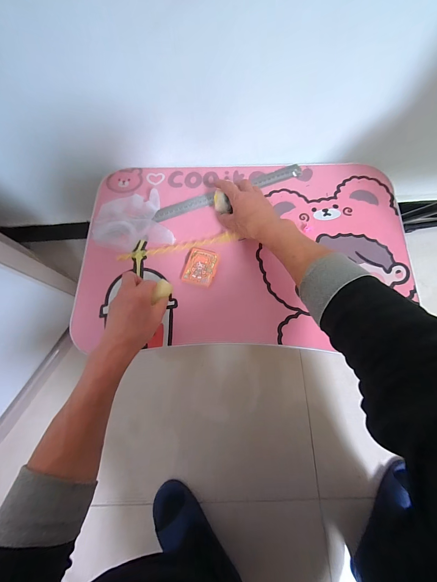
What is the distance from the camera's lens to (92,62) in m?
0.426

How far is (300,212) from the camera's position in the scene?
1.545 ft

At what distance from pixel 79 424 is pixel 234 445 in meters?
0.458

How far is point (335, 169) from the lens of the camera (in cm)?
50.0

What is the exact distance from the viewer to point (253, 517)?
550mm

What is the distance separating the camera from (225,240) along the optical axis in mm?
453

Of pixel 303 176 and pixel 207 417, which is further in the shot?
pixel 207 417

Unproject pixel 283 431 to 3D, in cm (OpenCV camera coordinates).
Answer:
(16.1, 34.8, 60.2)

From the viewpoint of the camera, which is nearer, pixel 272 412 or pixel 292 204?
pixel 292 204

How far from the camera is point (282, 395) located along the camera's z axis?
621mm

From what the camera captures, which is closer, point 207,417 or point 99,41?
point 99,41

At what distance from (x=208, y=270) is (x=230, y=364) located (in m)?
0.320

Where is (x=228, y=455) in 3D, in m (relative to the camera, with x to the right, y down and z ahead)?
(0.023, 0.402, 0.596)

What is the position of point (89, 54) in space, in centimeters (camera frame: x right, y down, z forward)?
(-22.1, -40.6, 41.9)

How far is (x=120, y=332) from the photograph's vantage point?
309mm

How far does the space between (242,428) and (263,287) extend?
0.400 m

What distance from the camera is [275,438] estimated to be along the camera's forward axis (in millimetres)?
602

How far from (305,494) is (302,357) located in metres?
0.302

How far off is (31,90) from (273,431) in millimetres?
854

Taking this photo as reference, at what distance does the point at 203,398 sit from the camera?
626mm

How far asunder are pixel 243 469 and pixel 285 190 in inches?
25.26
